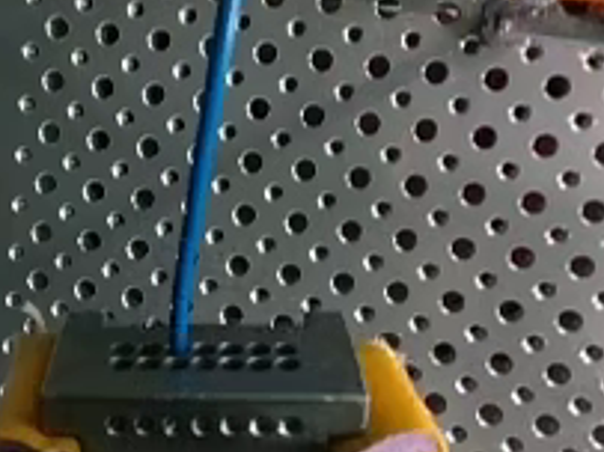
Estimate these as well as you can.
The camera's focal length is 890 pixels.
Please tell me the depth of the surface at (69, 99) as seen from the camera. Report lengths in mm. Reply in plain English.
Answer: The surface at (69, 99) has a depth from the camera of 336 millimeters.
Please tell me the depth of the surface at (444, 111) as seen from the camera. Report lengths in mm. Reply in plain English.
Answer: The surface at (444, 111) has a depth from the camera of 325 millimeters.
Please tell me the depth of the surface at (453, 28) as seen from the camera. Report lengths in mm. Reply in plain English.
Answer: The surface at (453, 28) has a depth from the camera of 319 millimeters.
